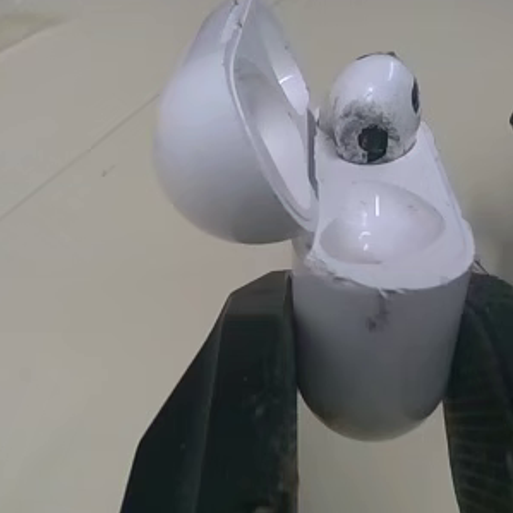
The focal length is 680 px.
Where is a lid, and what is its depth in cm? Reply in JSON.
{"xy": [235, 120], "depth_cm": 6.8}
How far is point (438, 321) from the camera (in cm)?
7.3
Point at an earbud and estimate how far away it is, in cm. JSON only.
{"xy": [373, 115], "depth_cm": 8.4}
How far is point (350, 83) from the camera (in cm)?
8.6
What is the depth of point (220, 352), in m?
0.070
